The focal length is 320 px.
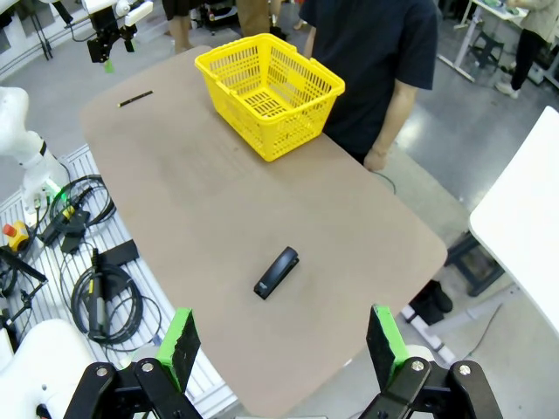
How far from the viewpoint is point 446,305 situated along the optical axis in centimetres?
141.5

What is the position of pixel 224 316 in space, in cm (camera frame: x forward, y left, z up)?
(62.9, 11.6, -20.6)

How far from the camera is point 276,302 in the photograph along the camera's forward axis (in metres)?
0.647

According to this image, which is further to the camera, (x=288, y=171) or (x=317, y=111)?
(x=288, y=171)

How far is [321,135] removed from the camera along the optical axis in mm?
889

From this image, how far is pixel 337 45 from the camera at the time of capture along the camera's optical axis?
82.6 cm

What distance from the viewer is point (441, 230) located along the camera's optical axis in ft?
5.983

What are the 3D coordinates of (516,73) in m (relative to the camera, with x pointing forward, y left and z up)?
(2.396, -2.473, 1.497)

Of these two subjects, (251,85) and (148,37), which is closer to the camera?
(251,85)

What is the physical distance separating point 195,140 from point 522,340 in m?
2.096

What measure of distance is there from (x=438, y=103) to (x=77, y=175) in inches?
107.69

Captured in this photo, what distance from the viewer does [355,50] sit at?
2.619 ft

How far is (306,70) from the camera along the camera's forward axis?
0.805 metres

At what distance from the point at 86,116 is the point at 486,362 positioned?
226.6 cm

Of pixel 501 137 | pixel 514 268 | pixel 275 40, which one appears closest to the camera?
pixel 514 268

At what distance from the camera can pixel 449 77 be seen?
8.875 ft

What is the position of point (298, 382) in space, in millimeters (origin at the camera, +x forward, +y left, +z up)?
(564, -36, -325)

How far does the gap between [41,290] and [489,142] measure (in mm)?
3077

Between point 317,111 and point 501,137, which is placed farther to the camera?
point 501,137

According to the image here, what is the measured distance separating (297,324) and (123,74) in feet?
9.348

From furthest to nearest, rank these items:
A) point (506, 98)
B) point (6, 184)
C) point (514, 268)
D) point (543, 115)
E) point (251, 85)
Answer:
point (506, 98)
point (6, 184)
point (543, 115)
point (251, 85)
point (514, 268)

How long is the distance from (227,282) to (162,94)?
0.708 meters

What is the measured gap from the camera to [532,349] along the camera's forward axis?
55.44 inches
